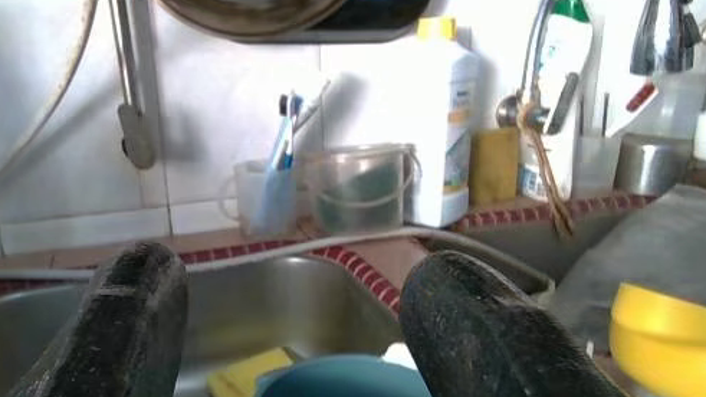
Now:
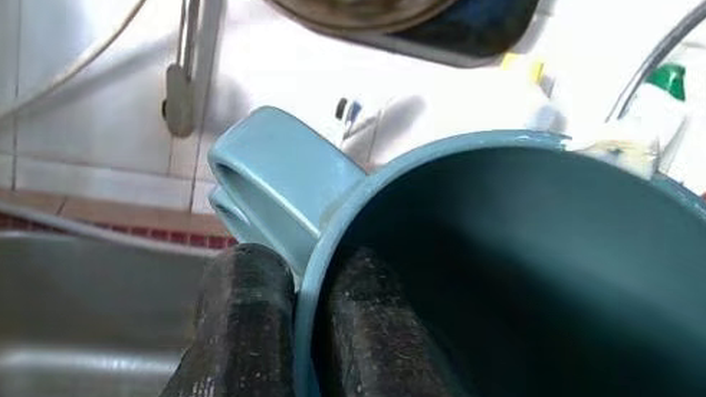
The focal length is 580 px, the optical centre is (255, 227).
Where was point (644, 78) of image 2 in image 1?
[549, 11]
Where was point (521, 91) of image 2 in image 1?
[440, 49]
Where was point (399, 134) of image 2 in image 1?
[345, 114]
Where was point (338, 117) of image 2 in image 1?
[283, 113]
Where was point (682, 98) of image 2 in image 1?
[586, 19]
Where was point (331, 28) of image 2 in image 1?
[256, 36]
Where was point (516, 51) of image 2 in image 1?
[429, 14]
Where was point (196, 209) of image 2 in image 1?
[177, 231]
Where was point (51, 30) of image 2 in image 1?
[2, 102]
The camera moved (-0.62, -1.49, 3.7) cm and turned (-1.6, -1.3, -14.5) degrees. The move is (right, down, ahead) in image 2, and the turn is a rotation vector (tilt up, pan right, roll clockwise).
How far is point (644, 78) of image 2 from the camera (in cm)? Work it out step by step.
Same point in image 1: (549, 11)
Lens distortion: small
With the camera's turn undone = (549, 11) rotated by (1.6, 1.3, 14.5) degrees = (616, 74)
Shift in x = 616 − 644 = -28 px
Pixels from centre = 616 − 255 = 361 px
Depth = (focal length × move right − pixels from centre × move ahead) / shift = (580 × (-0.62) − 361 × 3.7) / (-28) = (-359.6 − 1335.7) / (-28) = -1695.3 / (-28) = 60.5 cm
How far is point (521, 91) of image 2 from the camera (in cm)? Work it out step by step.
Same point in image 1: (440, 49)
Lens distortion: small
With the camera's turn undone = (440, 49) rotated by (1.6, 1.3, 14.5) degrees = (498, 84)
Shift in x = 498 − 521 = -23 px
Pixels from centre = 498 − 255 = 243 px
Depth = (focal length × move right − pixels from centre × move ahead) / shift = (580 × (-0.62) − 243 × 3.7) / (-23) = (-359.6 − 899.1) / (-23) = -1258.7 / (-23) = 54.7 cm
